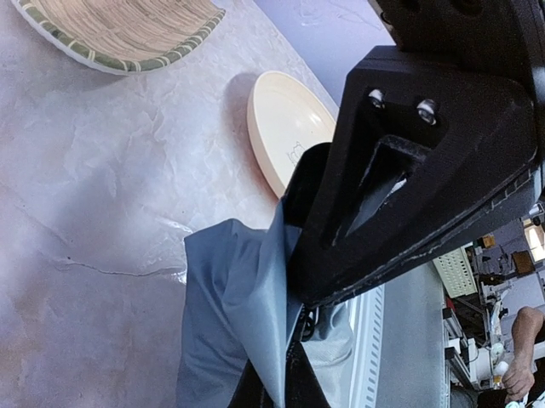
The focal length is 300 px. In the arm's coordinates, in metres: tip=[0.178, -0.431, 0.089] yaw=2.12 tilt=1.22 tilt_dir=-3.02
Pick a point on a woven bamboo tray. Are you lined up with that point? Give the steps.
Woven bamboo tray: pixel (123, 37)
Spot straight below the gripper: (161, 355)
Offset right in the image ~ -0.089 m
Offset up in the image ~ 0.195 m
Image right, in the arm's axes = (cos(yaw), sin(yaw)) = (cos(2.12), sin(2.12)) = (-0.522, 0.853)
Image up, in the arm's axes = (-sin(yaw), cos(yaw)) = (-0.853, -0.522)
Move = offset right * image right + offset up * image up = -0.089 * (-0.522, 0.853) + 0.195 * (-0.853, -0.522) = (-0.120, -0.178) m
Goal = tip + move = (0.178, -0.431) + (-0.120, -0.178) = (0.058, -0.609) m
Length of the move = sqrt((-0.120)**2 + (-0.178)**2) = 0.215 m
Lined up (within 0.02 m)? 0.215 >= 0.02, so no
